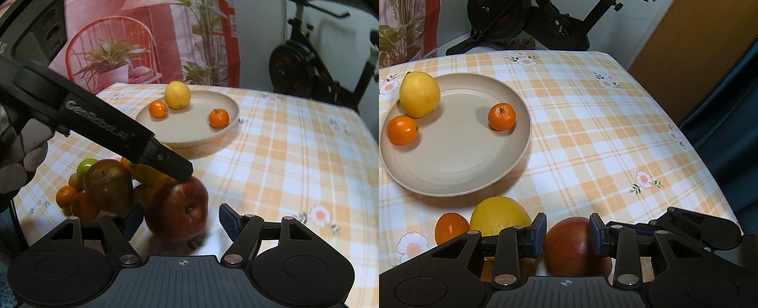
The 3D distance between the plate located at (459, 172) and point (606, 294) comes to 20.6 centimetres.
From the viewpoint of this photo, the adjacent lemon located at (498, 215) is 14.9 centimetres away.
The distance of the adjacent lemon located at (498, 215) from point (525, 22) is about 122.6 centimetres.
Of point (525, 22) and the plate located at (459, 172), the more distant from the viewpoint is point (525, 22).
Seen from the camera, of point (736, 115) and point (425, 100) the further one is point (736, 115).
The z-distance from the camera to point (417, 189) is 16.1 centimetres.
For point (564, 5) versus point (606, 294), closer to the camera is point (606, 294).
